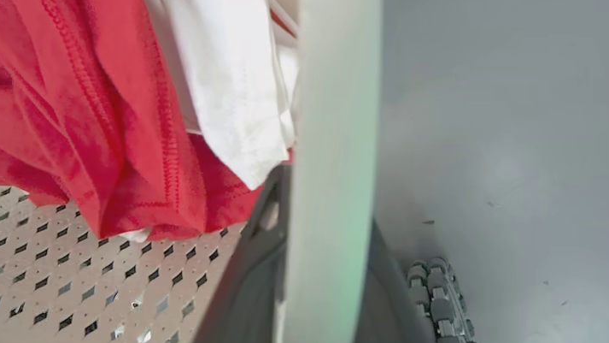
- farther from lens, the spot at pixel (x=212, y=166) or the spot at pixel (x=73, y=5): spot at pixel (x=212, y=166)
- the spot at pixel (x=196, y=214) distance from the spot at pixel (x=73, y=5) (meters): 0.092
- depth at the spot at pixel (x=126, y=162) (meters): 0.177
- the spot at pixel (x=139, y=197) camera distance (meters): 0.187
